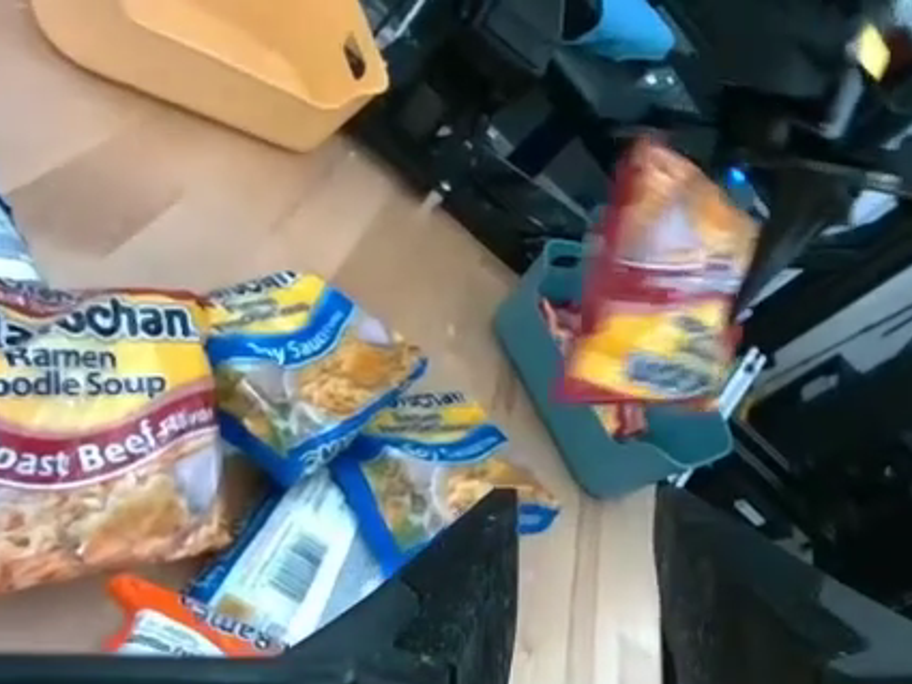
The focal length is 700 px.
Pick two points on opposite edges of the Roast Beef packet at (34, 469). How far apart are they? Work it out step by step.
Physical span ≈ 11.0 cm
Edge pixels: (34, 286), (34, 586)
Apparent span = 586 - 286 = 300 px
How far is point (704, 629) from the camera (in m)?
0.08
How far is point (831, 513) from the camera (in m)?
0.79
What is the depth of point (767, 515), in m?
0.79
